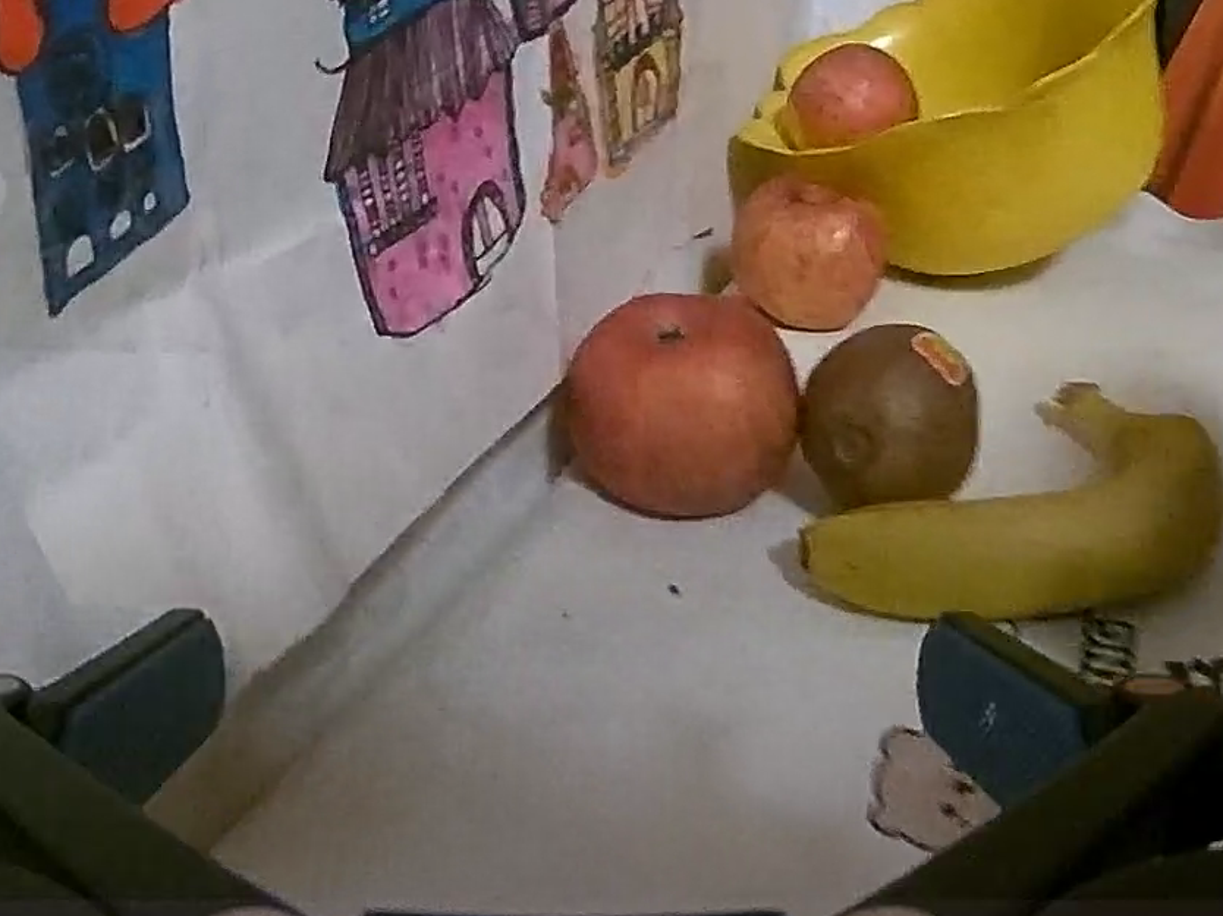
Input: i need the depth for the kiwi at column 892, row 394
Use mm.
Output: 289 mm
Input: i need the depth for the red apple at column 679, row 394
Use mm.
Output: 294 mm
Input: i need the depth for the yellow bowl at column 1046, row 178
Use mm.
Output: 414 mm
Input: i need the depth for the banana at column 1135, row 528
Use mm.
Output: 258 mm
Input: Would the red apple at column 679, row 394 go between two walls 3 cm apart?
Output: no
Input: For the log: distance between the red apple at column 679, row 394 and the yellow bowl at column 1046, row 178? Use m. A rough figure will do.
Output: 0.22 m
